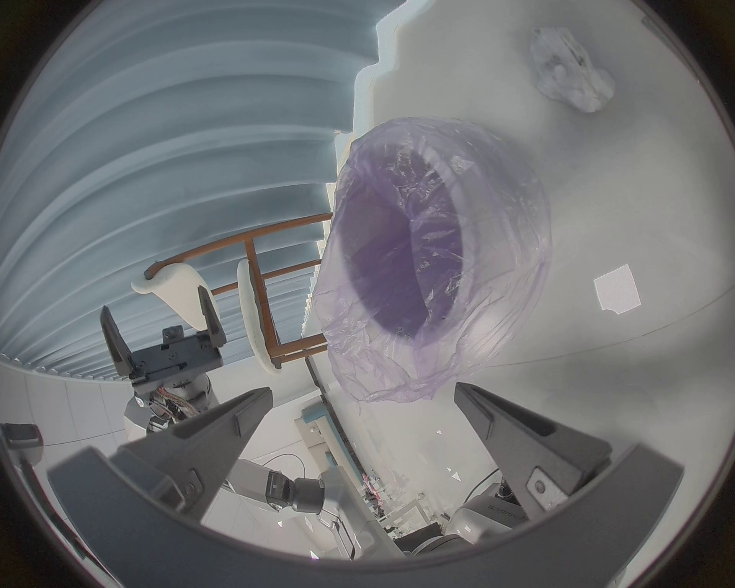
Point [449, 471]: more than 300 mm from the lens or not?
yes
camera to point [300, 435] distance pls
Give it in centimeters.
roughly 337.1 cm
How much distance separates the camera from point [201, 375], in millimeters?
roughly 190 mm
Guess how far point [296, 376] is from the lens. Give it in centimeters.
roughly 354.2 cm
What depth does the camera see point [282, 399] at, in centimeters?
roughly 337.1 cm
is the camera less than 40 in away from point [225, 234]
yes
